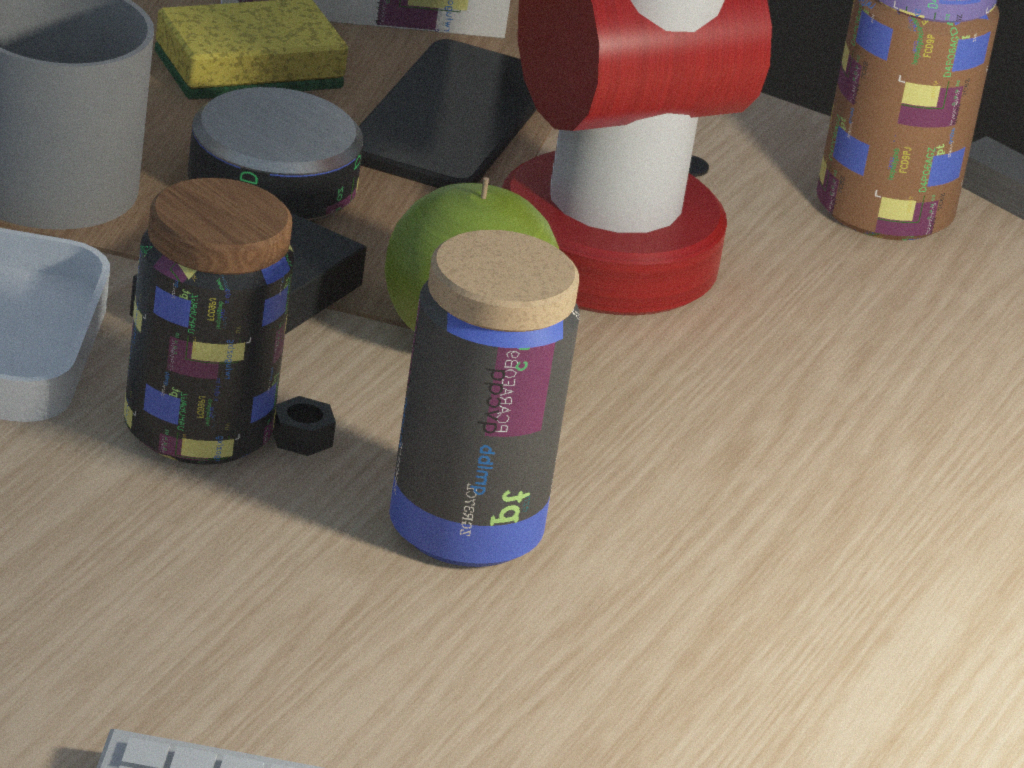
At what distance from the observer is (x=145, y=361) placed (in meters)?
1.780

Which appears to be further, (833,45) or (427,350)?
(833,45)

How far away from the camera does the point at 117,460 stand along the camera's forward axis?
179.5cm

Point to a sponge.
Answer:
(250, 47)

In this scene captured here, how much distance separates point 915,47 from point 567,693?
0.462m

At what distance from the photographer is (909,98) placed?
2.014 metres

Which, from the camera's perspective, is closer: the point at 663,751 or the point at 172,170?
the point at 663,751

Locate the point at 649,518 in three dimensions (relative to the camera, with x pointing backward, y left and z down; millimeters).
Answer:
(-1812, -62, 60)

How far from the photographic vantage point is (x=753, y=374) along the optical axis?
6.335 feet

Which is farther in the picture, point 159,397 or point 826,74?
point 826,74

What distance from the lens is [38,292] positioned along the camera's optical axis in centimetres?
190.2

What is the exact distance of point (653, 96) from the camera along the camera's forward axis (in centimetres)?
191.0

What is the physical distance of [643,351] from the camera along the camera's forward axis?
193.6 centimetres

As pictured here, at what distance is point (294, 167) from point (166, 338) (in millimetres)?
226

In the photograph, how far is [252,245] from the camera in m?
1.744

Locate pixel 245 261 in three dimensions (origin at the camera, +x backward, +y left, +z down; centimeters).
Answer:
(-174.5, 11.5, -5.3)

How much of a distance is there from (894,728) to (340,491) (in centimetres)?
27.4

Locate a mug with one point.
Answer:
(72, 110)

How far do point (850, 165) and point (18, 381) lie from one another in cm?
47.4
